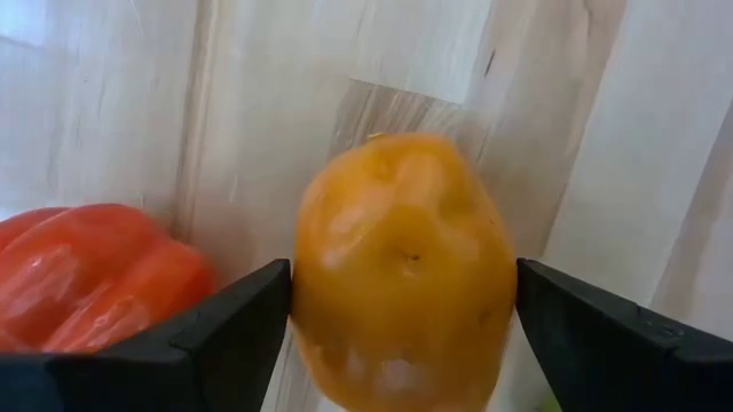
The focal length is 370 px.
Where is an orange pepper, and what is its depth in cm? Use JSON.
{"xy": [401, 275], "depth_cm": 9.1}
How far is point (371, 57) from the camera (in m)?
0.128
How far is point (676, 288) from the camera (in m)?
0.134
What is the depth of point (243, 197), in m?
0.141
